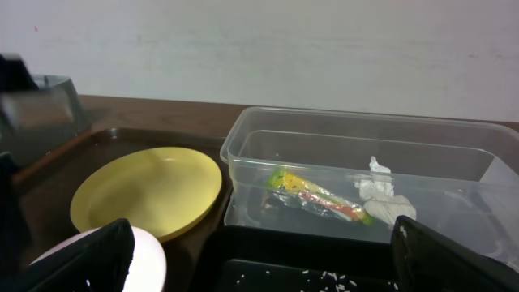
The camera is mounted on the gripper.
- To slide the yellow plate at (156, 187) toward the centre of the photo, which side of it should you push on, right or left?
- Left.
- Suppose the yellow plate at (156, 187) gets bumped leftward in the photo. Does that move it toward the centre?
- No.
